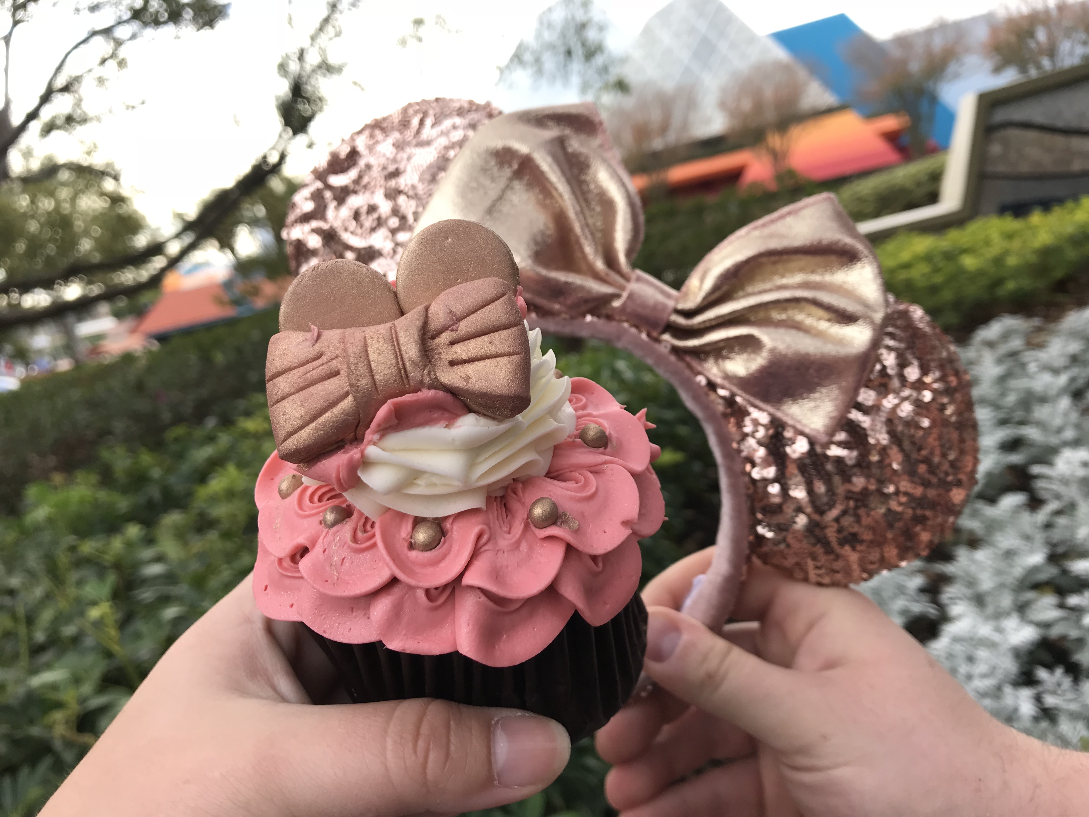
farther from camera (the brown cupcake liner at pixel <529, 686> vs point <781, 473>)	point <781, 473>
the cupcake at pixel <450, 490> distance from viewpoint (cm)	16.0
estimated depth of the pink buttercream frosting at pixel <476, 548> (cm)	15.8
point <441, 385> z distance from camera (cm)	15.4
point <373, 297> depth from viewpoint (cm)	16.2
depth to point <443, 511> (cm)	16.1
